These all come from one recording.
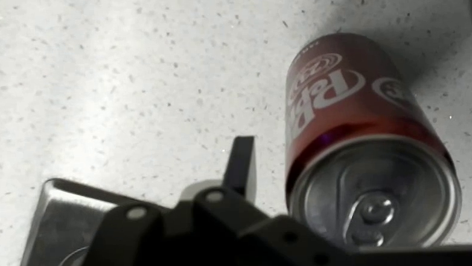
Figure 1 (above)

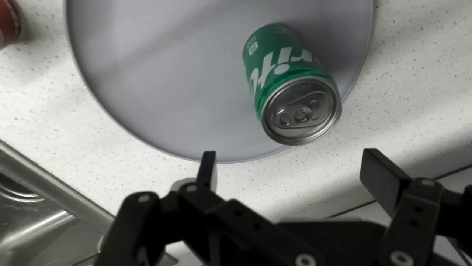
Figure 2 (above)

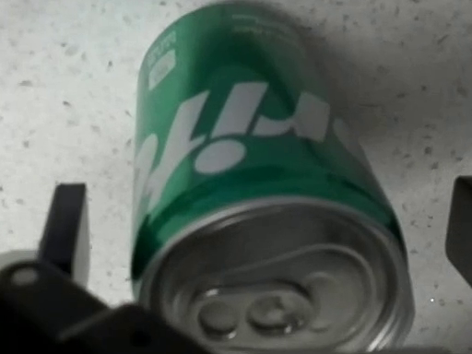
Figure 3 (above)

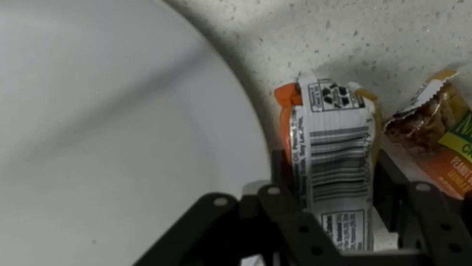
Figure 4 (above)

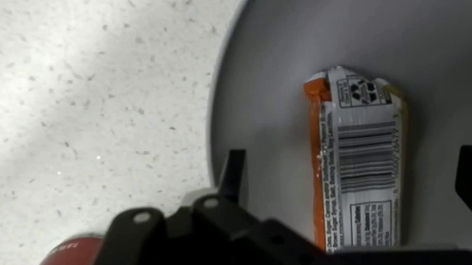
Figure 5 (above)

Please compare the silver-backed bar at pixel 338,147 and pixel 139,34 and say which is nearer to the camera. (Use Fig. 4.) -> The silver-backed bar at pixel 338,147 is in front.
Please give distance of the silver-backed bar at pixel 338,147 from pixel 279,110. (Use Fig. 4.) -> About 6.8 cm.
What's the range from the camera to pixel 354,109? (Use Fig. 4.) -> The depth is 14.0 cm.
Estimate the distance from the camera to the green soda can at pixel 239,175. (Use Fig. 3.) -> Roughly 13.6 cm from the viewpoint.
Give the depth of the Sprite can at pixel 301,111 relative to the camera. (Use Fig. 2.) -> Estimated at 17.6 cm.
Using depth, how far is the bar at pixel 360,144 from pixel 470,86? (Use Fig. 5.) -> Estimated: 6.7 cm.
